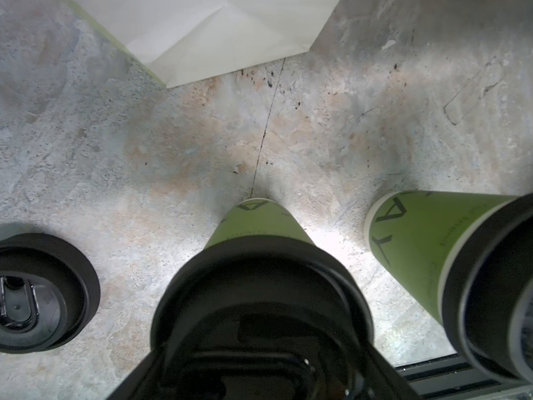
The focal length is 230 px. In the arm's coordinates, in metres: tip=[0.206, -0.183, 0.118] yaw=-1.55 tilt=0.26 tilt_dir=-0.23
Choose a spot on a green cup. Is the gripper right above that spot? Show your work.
Green cup: at (419, 225)
Going straight down, the gripper lands at: (257, 350)
Error right in the image: about 0.101 m
Error up in the image: about 0.034 m
Image right, in the arm's axes = (cos(yaw), sin(yaw)) = (cos(-1.55), sin(-1.55)) = (0.021, -1.000)
Image up, in the arm's axes = (-sin(yaw), cos(yaw)) = (1.000, 0.021)
Move = error right * image right + error up * image up = 0.101 * (0.021, -1.000) + 0.034 * (1.000, 0.021) = (0.036, -0.100) m
Target = tip + move = (0.206, -0.183) + (0.036, -0.100) = (0.242, -0.283) m
Distance to move = sqrt(0.036^2 + (-0.100)^2) = 0.106 m
Lined up (within 0.02 m)? 0.106 >= 0.02, so no
